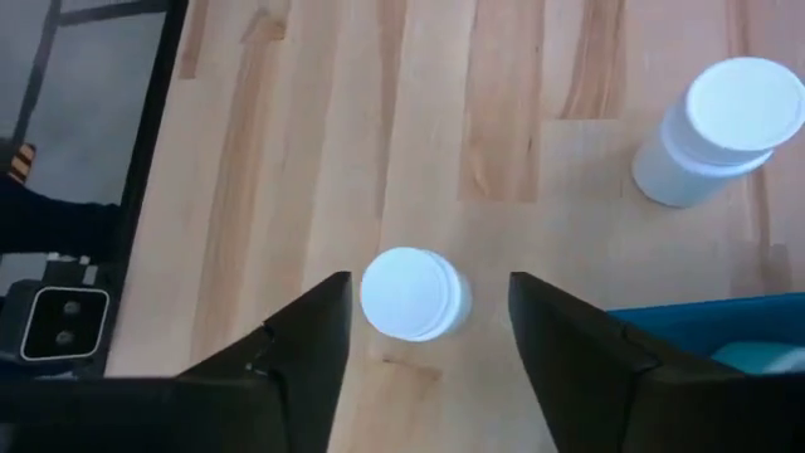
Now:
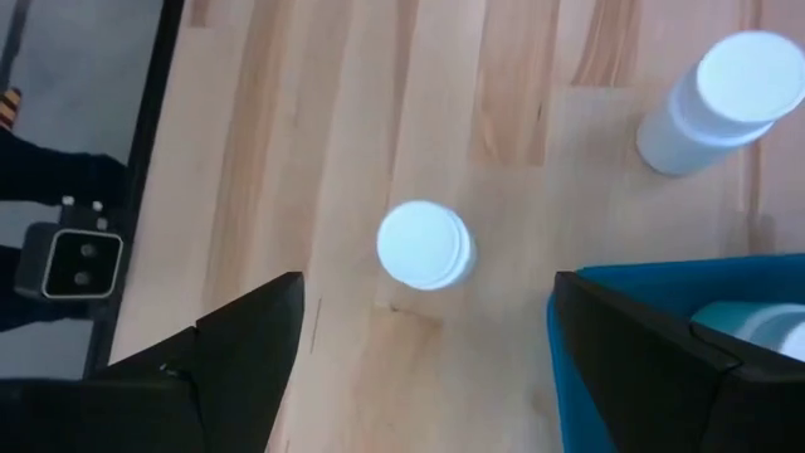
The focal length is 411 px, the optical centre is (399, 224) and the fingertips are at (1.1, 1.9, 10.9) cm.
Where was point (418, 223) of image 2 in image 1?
[402, 270]
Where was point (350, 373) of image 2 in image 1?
[343, 430]
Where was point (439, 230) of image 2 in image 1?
[426, 277]
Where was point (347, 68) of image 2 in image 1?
[334, 111]
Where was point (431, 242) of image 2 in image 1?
[417, 290]
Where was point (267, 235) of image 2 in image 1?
[254, 287]
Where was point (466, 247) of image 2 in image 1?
[456, 294]
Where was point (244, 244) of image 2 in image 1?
[232, 297]
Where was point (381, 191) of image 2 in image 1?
[372, 234]
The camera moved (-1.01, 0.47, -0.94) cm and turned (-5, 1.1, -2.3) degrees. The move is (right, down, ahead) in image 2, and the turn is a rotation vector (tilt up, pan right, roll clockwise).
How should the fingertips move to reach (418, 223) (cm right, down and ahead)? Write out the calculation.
In image 1: (402, 270)
Lens distortion: small
With the camera's turn undone = (402, 270) rotated by (5, -1.1, 2.3) degrees = (393, 234)
Shift in x = 393 − 418 = -25 px
Pixels from centre = 393 − 399 = -6 px
Depth = (focal length × move right − pixels from centre × move ahead) ÷ shift = (411 × (-1.01) − (-6) × (-0.94)) ÷ (-25) = (-415.11 − 5.64) ÷ (-25) = -420.75 ÷ (-25) = 16.8 cm
Right of the camera = (x − centre x) × depth ÷ focal length = (418 − 399) × 16.8 ÷ 411 = 0.8 cm
Down from the camera = (y − centre y) × depth ÷ focal length = (223 − 224) × 16.8 ÷ 411 = 0.0 cm
Offset = (right, down, depth) − fingertips = (0.8, 0.0, 16.8) − (1.1, 1.9, 10.9) = (-0.3, -1.9, 5.9) cm
Would closing now pinch that exact spot? no
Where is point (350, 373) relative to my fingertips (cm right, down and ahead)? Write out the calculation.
In image 1: (343, 430)
Lens distortion: small
With the camera's turn undone = (343, 430) rotated by (5, -1.1, 2.3) degrees = (330, 385)
Shift in x = 330 − 350 = -20 px
Pixels from centre = 330 − 399 = -69 px
Depth = (focal length × move right − pixels from centre × move ahead) ÷ shift = (411 × (-1.01) − (-69) × (-0.94)) ÷ (-20) = (-415.11 − 64.86) ÷ (-20) = -479.97 ÷ (-20) = 24.0 cm
Right of the camera = (x − centre x) × depth ÷ focal length = (350 − 399) × 24.0 ÷ 411 = -2.9 cm
Down from the camera = (y − centre y) × depth ÷ focal length = (373 − 224) × 24.0 ÷ 411 = 8.7 cm
Offset = (right, down, depth) − fingertips = (-2.9, 8.7, 24.0) − (1.1, 1.9, 10.9) = (-4.0, 6.8, 13.1) cm
Would closing now pinch that exact spot? no
